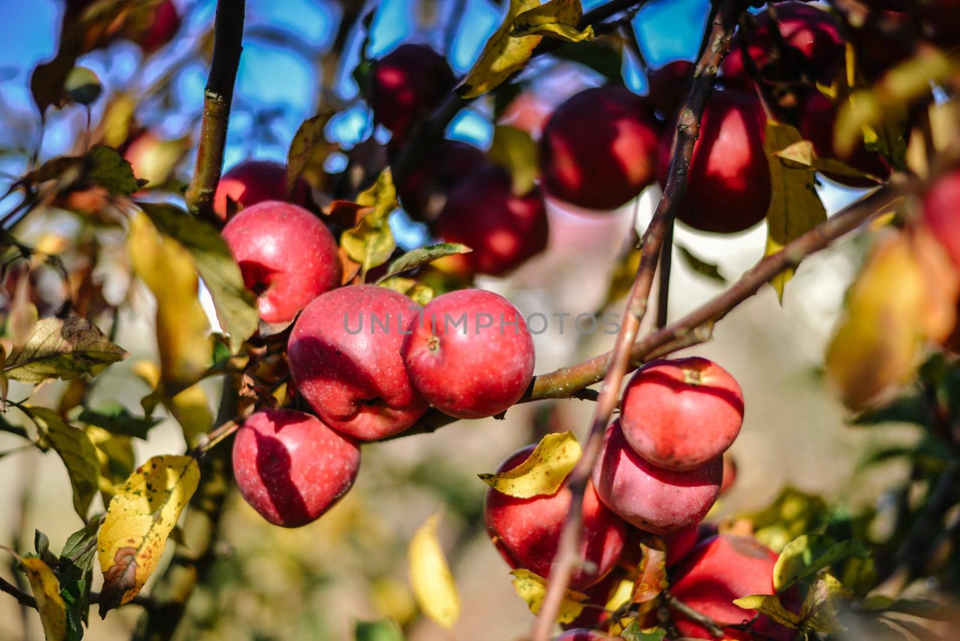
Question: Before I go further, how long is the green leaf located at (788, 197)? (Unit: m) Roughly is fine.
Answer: 0.08 m

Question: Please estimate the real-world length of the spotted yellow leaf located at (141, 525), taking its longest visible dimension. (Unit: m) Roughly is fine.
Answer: 0.08 m

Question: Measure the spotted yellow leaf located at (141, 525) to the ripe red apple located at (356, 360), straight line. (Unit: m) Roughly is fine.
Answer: 0.13 m

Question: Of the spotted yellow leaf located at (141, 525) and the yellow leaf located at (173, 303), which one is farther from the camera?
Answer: the spotted yellow leaf

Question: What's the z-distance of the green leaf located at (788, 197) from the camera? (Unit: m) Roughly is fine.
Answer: 0.47 m

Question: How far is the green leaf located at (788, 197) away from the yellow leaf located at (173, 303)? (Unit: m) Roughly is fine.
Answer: 0.28 m

